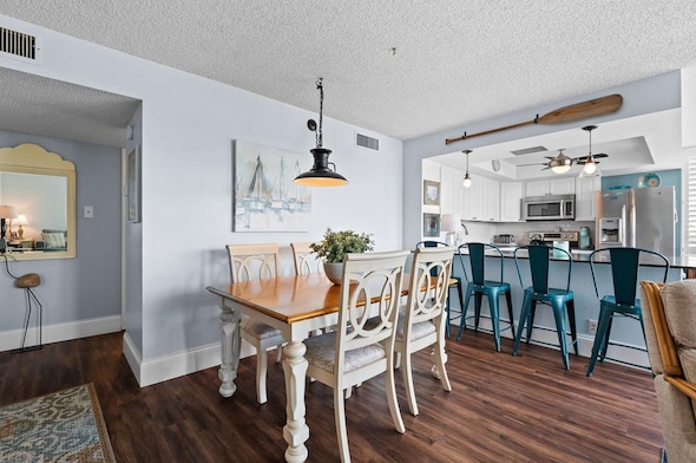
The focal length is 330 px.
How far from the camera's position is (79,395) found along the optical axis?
230 cm

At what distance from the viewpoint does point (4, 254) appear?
3150 mm

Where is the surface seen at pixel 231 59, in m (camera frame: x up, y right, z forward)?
(1.32, -0.90, 2.57)

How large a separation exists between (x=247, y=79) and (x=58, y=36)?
124 cm

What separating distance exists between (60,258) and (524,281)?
4941mm

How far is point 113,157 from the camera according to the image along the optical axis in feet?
12.4

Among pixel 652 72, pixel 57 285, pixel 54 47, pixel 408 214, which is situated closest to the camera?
pixel 54 47

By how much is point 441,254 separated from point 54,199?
12.8ft

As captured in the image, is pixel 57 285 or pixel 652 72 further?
pixel 57 285

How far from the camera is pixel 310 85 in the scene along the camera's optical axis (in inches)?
119

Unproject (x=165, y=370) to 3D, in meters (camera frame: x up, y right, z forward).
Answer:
(-1.10, -1.44, 2.58)

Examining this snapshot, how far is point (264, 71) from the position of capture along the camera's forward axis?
2.75m

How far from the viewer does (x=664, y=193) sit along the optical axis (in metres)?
4.24

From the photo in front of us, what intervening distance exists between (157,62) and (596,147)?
5557mm

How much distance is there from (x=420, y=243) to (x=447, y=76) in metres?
1.96

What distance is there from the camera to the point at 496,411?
2.09 metres

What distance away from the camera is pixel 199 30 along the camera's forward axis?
2.19m

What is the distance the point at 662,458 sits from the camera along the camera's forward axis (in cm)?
163

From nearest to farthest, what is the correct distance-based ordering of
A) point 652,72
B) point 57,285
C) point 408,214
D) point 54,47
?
point 54,47 → point 652,72 → point 57,285 → point 408,214

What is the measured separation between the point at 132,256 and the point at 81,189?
4.55 ft

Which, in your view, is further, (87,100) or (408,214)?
(408,214)

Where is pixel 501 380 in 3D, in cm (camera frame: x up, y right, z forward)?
(-116, 119, 253)
